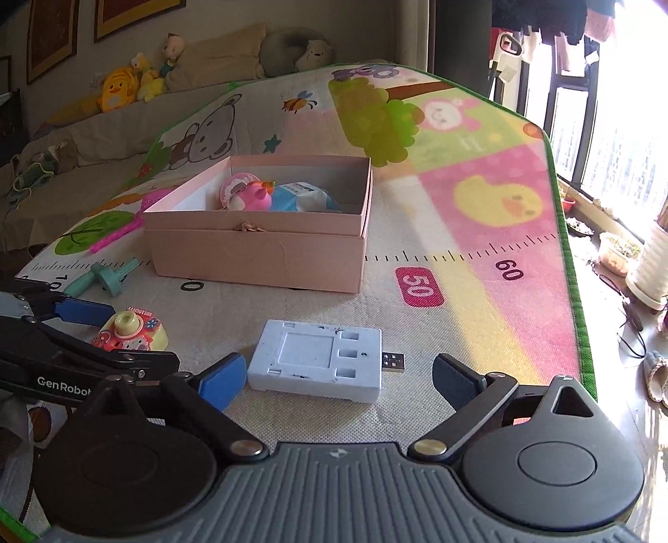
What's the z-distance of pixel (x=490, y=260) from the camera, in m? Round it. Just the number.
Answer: 0.29
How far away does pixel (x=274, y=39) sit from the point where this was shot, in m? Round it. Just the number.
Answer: 1.03
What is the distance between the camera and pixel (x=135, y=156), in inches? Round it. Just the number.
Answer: 47
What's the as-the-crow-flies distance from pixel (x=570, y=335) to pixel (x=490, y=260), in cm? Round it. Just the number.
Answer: 12
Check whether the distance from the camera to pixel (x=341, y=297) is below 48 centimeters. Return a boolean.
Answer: true
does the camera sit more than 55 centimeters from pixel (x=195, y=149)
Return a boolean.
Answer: true
